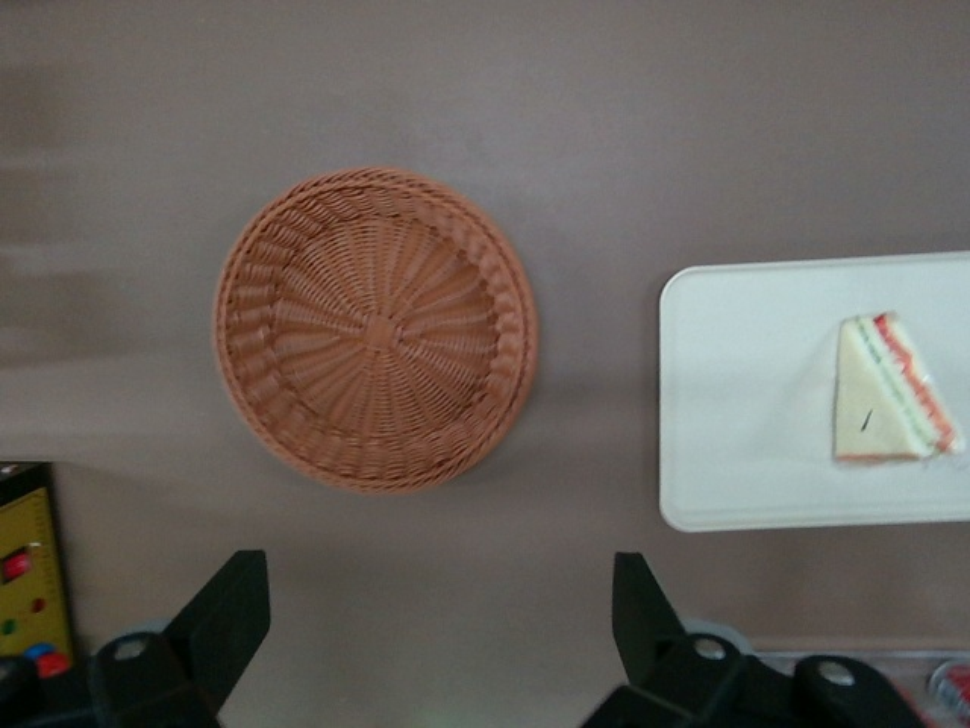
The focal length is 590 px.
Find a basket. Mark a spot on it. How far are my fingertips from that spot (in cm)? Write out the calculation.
Where the fingertips would meet: at (445, 560), depth ≈ 16.3 cm
Basket: at (375, 310), depth ≈ 55.8 cm
Ahead = object depth - fingertip depth = 55.8 - 16.3 = 39.5 cm
Right of the fingertips ≈ -9.6 cm
Down from the fingertips ≈ -11.1 cm
Distance = √(ahead² + right² + down²) = √(39.5² + (-9.6)² + (-11.1)²) = 42.1 cm
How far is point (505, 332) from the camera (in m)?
0.542
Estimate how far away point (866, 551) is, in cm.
60.4
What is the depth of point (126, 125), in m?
0.549
